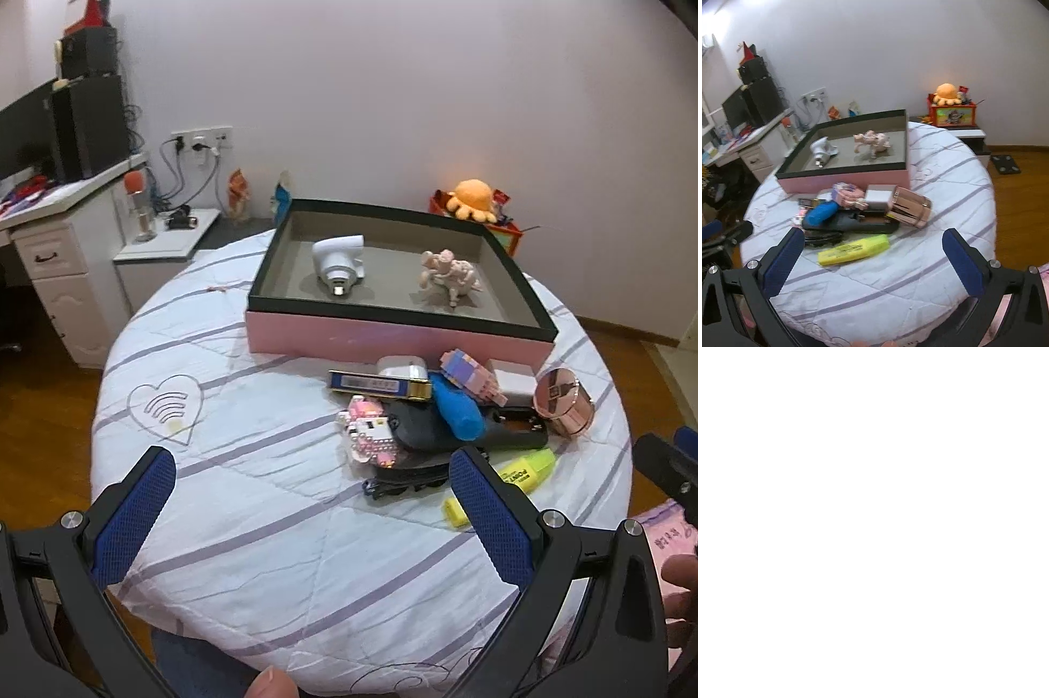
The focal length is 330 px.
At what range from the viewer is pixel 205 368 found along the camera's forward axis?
0.26 metres

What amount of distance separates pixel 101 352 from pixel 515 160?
1796mm

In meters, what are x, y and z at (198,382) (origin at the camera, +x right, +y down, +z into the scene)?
(-0.120, 0.028, 0.247)

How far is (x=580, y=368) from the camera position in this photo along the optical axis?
0.32 m

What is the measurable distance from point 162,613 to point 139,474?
6.17 inches

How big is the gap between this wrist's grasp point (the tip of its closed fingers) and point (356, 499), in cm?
9.5

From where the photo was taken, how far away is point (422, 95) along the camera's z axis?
90.2 centimetres

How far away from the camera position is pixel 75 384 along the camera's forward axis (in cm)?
100.0

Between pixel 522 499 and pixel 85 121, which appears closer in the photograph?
pixel 522 499

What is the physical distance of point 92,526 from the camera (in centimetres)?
5.3

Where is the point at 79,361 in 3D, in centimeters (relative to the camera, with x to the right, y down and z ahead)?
(-109.9, 4.9, 102.3)

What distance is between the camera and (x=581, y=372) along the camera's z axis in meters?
0.31

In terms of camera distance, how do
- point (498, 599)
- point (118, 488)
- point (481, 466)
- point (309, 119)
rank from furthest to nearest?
point (309, 119), point (498, 599), point (481, 466), point (118, 488)

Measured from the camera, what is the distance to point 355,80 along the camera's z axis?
34.15 inches

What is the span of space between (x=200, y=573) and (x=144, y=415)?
129mm

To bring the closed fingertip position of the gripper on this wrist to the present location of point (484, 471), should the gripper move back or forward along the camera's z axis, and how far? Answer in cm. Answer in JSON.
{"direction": "back", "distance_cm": 3.6}

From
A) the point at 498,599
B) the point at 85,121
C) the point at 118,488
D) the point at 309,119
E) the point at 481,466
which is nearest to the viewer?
the point at 118,488

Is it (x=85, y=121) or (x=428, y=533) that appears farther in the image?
(x=85, y=121)

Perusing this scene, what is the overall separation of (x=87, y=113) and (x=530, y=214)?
5.674ft

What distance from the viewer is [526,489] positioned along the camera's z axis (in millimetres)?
202

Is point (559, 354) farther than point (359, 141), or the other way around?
point (359, 141)

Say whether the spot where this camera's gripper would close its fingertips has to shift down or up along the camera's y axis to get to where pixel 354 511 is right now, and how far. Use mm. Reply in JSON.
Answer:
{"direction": "down", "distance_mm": 66}

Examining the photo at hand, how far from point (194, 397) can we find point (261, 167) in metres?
1.13

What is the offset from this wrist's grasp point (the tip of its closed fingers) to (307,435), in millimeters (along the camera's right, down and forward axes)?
(-13, 25, 100)

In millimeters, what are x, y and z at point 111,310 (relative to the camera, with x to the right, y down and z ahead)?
(-810, -139, 917)

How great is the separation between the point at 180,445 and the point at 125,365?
4.16 inches

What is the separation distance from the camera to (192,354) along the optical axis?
26.7cm
